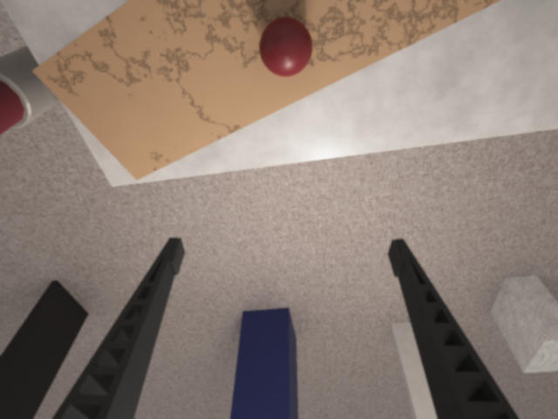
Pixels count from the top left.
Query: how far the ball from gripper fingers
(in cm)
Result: 30.0 cm
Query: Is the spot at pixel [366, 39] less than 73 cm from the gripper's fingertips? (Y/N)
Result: Y
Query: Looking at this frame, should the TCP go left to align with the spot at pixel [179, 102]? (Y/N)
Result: Y
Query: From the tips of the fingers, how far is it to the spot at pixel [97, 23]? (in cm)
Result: 44.1 cm
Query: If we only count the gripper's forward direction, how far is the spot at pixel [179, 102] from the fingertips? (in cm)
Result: 36.2 cm
